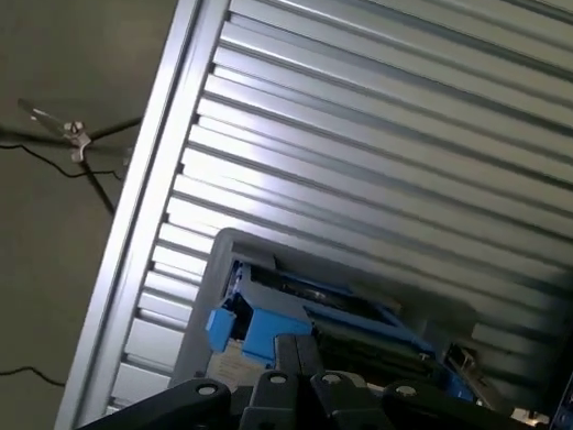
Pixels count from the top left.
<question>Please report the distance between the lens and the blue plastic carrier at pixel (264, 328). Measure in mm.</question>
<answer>Approximately 181 mm.</answer>
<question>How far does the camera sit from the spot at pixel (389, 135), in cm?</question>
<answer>34.3 cm, roughly.</answer>
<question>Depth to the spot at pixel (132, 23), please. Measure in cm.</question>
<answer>Estimated at 115.2 cm.</answer>
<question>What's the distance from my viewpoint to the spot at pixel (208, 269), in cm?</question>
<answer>Maybe 33.5 cm.</answer>
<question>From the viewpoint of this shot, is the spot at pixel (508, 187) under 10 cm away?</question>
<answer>nope</answer>
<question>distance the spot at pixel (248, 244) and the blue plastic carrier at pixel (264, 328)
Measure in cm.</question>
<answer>Best guess: 15.6 cm.</answer>
